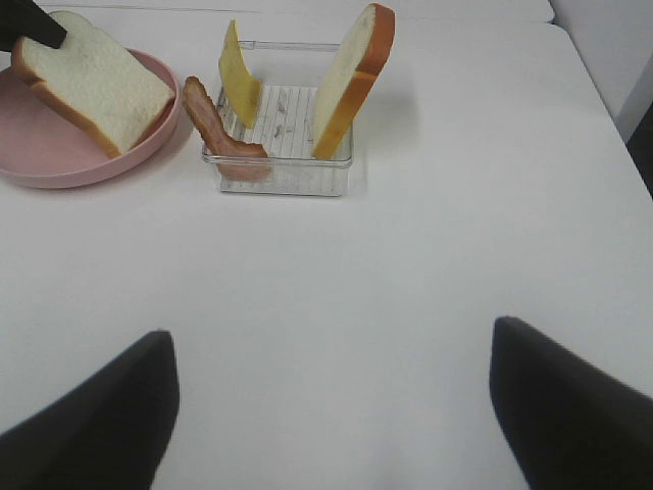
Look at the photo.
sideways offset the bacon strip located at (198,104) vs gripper left 10.2 centimeters
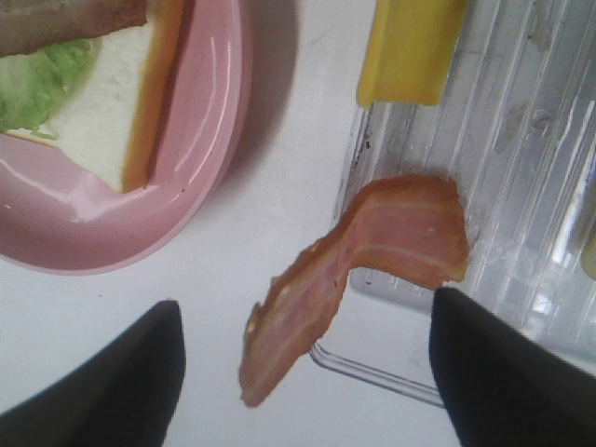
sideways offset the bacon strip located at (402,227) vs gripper right 4.4 centimeters
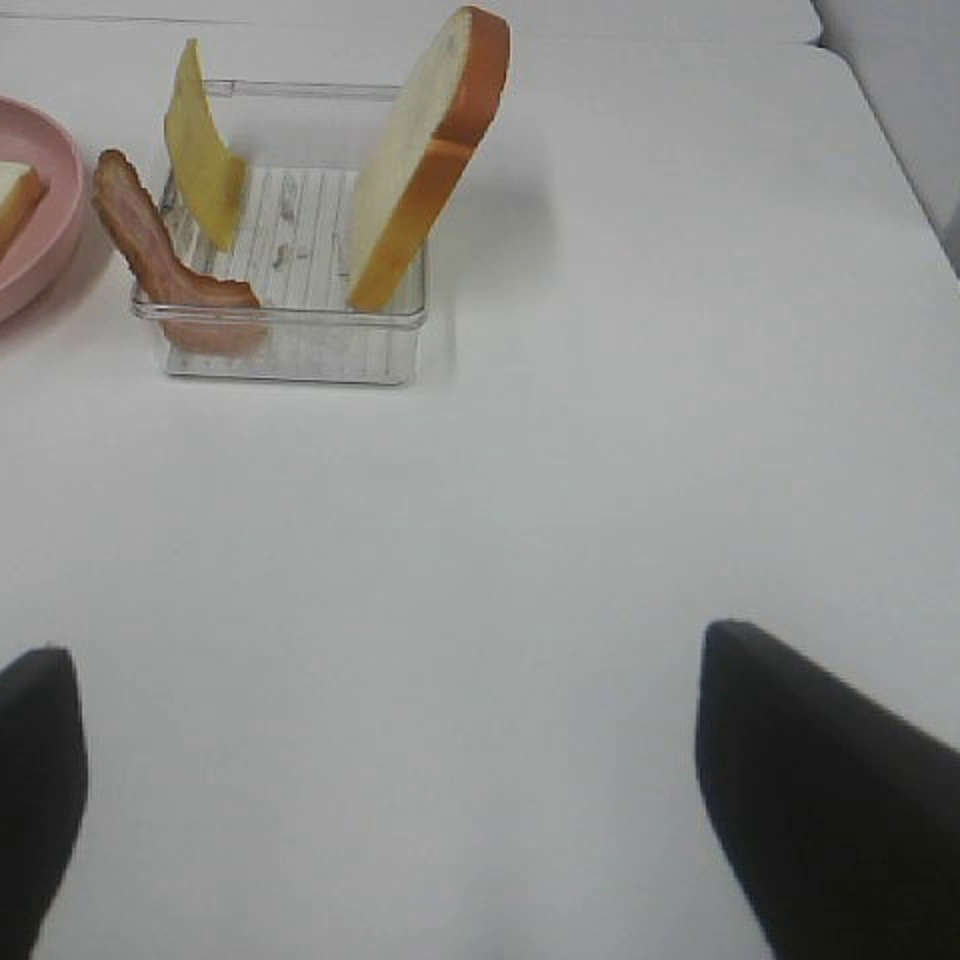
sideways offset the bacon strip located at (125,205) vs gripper left 10.2 centimeters
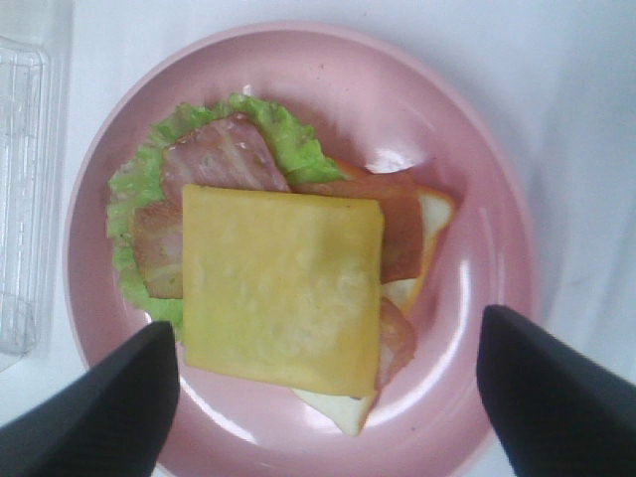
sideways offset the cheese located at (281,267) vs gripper left 1.3 centimeters
